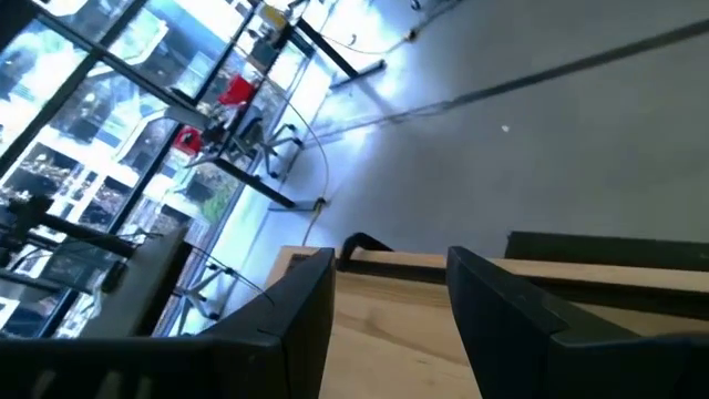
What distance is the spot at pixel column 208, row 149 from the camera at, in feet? approx. 7.6 ft
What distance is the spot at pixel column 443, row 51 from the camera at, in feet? approx. 7.9 ft
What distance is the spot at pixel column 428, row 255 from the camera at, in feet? approx. 1.8 ft
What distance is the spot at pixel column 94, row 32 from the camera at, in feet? approx. 9.4 ft
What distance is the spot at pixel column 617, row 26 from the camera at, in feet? approx. 5.0 ft
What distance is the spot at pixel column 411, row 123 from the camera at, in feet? approx. 7.4 ft
